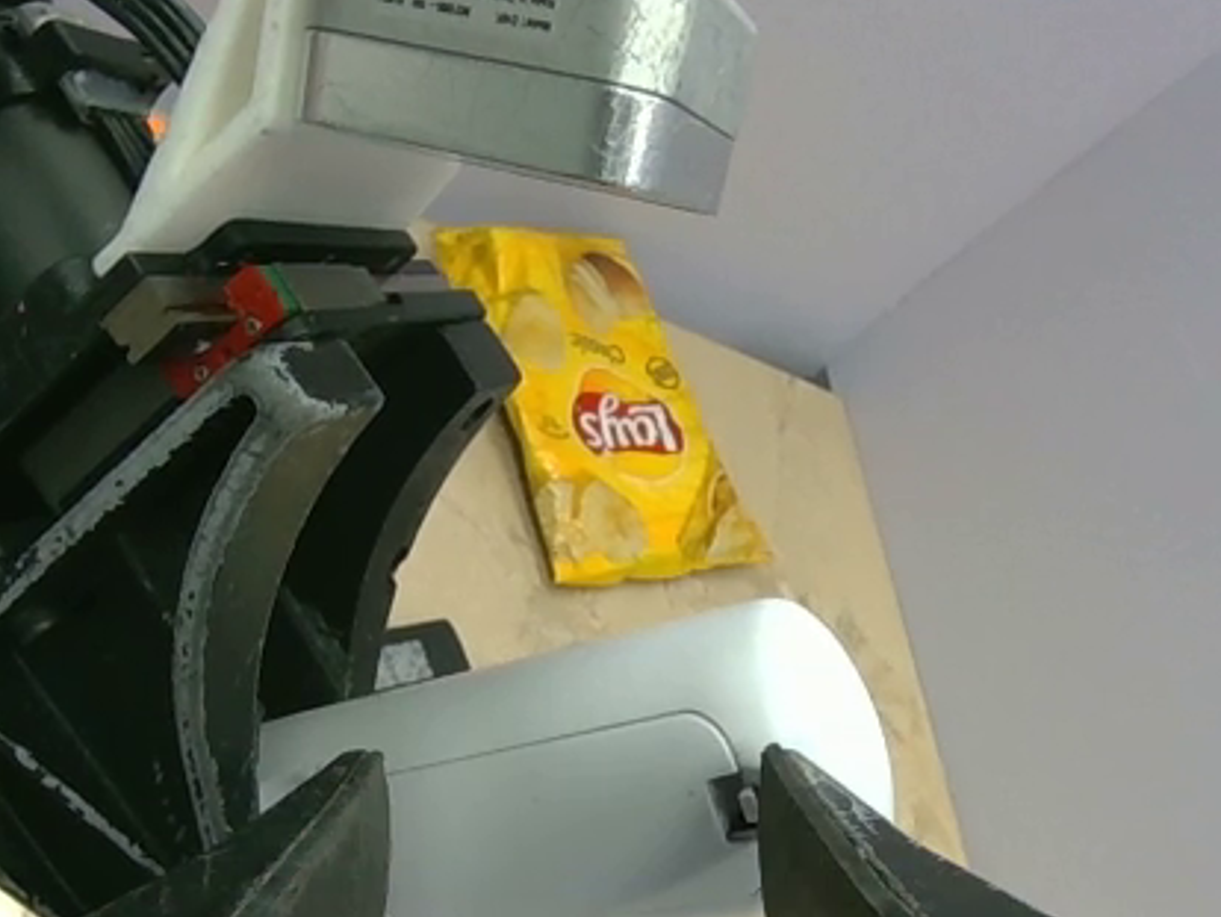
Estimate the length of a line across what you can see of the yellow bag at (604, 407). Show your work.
Real span ≈ 22.2 cm
Opposite edges: (541, 234), (665, 575)
Span in the image = sqrt((665 - 541)^2 + (575 - 234)^2) = 363 px
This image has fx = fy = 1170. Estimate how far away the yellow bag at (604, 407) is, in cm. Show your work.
Distance = focal length * real span / span in the image = 1170 * 22.2 / 363 = 71.6 cm
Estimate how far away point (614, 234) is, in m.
0.77
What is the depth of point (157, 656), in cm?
16.4
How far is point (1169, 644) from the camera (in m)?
0.66
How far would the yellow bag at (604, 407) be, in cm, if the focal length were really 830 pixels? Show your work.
Distance = focal length * real span / span in the image = 830 * 22.2 / 363 = 50.8 cm
